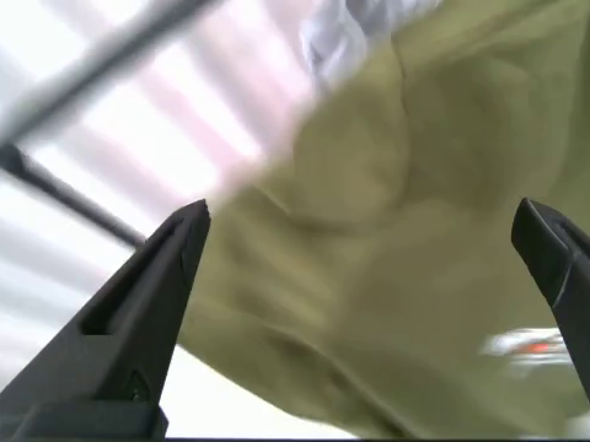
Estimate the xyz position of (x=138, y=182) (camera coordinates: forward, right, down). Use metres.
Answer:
(1.157, -0.439, -0.109)

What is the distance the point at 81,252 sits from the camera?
121.1 centimetres

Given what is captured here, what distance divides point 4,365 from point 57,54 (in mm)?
997

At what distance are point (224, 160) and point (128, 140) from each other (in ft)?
0.891

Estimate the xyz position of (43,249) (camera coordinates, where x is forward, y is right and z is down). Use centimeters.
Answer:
(115.0, -69.2, 8.0)

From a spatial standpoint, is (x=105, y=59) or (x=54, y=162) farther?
(x=54, y=162)

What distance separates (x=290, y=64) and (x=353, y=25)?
0.654 metres

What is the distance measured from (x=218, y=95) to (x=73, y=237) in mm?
576

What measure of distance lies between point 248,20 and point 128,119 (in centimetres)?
38.9

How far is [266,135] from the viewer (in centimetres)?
122.4

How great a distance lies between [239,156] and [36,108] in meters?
0.871

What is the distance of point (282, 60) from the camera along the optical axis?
3.595ft

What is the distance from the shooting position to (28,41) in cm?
82.7

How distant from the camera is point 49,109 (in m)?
0.379

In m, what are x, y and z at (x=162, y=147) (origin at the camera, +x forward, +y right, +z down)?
(1.120, -0.359, -0.200)

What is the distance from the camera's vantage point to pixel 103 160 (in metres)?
1.070

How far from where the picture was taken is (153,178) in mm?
1168

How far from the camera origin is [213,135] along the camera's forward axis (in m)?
1.159

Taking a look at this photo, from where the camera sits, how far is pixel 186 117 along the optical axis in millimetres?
1092

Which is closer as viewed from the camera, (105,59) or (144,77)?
(105,59)
